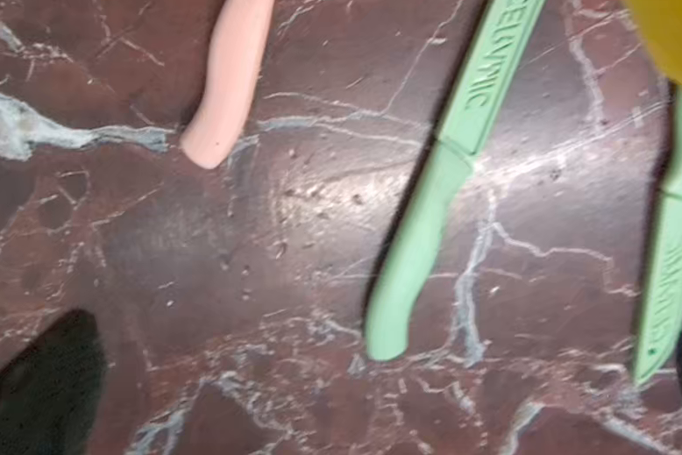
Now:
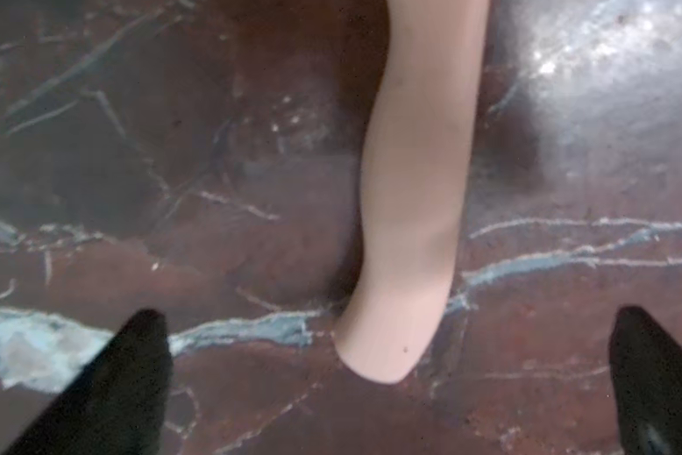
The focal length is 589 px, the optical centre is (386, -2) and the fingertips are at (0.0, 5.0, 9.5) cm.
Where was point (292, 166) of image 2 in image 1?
[176, 36]
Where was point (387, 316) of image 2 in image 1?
[211, 123]
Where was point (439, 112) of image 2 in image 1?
[254, 14]
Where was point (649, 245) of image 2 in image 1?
[358, 123]
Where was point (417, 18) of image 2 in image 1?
out of view
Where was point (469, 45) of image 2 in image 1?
out of view
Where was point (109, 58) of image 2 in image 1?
out of view
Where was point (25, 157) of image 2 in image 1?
[40, 1]
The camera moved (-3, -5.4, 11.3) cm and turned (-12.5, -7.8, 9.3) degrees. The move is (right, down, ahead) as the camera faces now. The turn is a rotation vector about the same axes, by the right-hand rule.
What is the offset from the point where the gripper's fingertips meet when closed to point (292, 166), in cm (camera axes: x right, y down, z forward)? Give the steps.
Match in image 1: (176, 36)
Lens distortion: small
Without the rotation = (176, 36) rotated by (12.5, 7.8, -9.3) degrees = (260, -66)
Shift in y = -66 - 166 = -232 px
Pixels from centre = -66 - (-2) = -64 px
Depth = (focal length * move down - pixels from centre * move ahead) / shift = (589 * (-5.4) - (-64) * 11.3) / (-232) = (-3180.6 - (-723.2)) / (-232) = -2457.4 / (-232) = 10.6 cm
Right of the camera ≈ -1.7 cm
Down from the camera ≈ 2.8 cm
From the fingertips = (right, down, depth) - fingertips = (-1.7, 2.8, 10.6) - (0.0, 5.0, 9.5) = (-1.7, -2.2, 1.1) cm
Between the fingers? no
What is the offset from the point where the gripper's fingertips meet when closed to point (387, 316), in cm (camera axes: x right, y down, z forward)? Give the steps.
Match in image 1: (211, 123)
Lens distortion: small
Without the rotation = (211, 123) rotated by (12.5, 7.8, -9.3) degrees = (310, 10)
Shift in y = 10 - 316 = -306 px
Pixels from centre = 10 - (-2) = 12 px
Depth = (focal length * move down - pixels from centre * move ahead) / shift = (589 * (-5.4) - 12 * 11.3) / (-306) = (-3180.6 - 135.6) / (-306) = -3316.2 / (-306) = 10.8 cm
Right of the camera ≈ 0.0 cm
Down from the camera ≈ 5.5 cm
From the fingertips = (right, down, depth) - fingertips = (0.0, 5.5, 10.8) - (0.0, 5.0, 9.5) = (0.0, 0.5, 1.3) cm
Between the fingers? maybe
